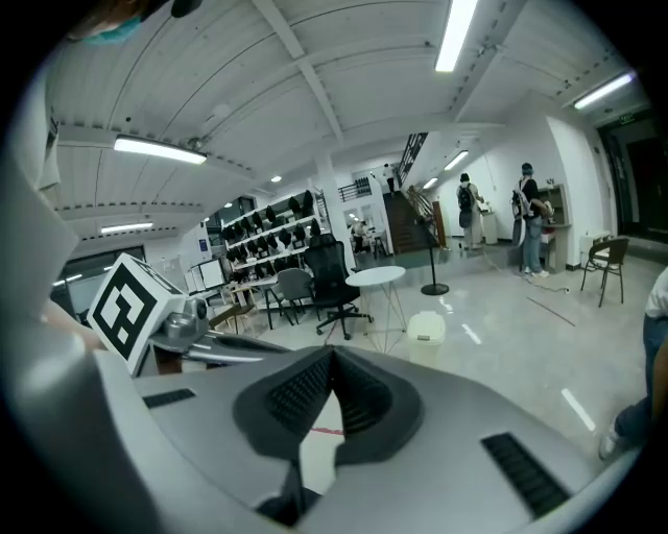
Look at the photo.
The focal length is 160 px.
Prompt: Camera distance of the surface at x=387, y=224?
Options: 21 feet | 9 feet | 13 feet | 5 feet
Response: 13 feet

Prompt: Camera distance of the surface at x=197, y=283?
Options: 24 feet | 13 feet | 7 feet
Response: 7 feet

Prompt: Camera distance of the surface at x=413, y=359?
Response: 3 feet

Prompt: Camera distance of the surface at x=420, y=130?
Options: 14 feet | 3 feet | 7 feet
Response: 7 feet

